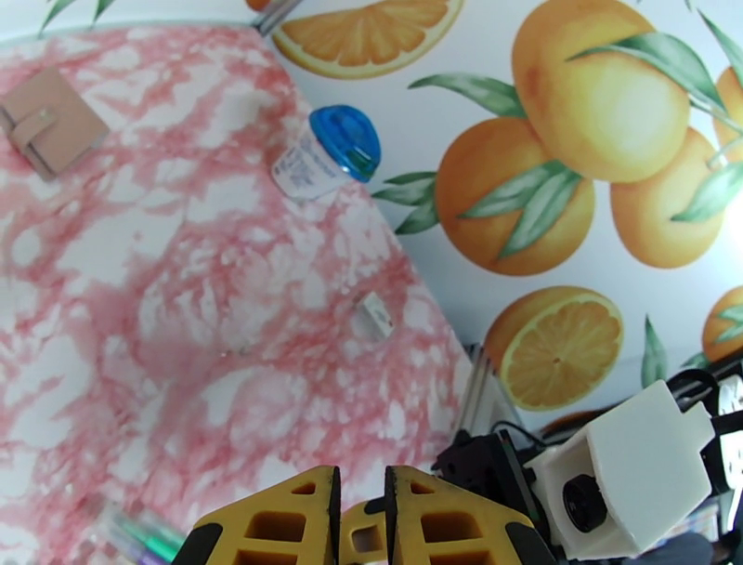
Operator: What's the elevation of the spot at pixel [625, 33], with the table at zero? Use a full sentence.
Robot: Relative to the table, the height of the spot at pixel [625, 33] is 48.8 centimeters.
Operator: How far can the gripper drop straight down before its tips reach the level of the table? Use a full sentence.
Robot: To bring its tips level with the table, the hand must descend 21.9 centimeters.
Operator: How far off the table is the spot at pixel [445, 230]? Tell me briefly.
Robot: The spot at pixel [445, 230] is 5.1 centimeters above the table.
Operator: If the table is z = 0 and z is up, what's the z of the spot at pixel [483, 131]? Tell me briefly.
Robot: The spot at pixel [483, 131] is 19.3 centimeters above the table.
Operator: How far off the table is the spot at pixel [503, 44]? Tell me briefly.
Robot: The spot at pixel [503, 44] is 29.8 centimeters above the table.
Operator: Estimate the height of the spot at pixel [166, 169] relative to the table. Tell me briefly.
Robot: The spot at pixel [166, 169] is 0.0 centimeters above the table.
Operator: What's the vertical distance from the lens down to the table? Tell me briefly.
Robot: The camera is 28.5 centimeters above the table.
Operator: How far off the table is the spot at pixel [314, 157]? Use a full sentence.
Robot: Relative to the table, the height of the spot at pixel [314, 157] is 6.8 centimeters.
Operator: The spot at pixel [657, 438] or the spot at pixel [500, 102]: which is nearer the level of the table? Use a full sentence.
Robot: Of the spot at pixel [657, 438] and the spot at pixel [500, 102], the spot at pixel [500, 102] is lower.
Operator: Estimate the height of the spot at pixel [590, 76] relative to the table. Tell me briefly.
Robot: The spot at pixel [590, 76] is 39.2 centimeters above the table.
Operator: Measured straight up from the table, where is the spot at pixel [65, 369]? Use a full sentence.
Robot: Relative to the table, the height of the spot at pixel [65, 369] is 0.0 centimeters.
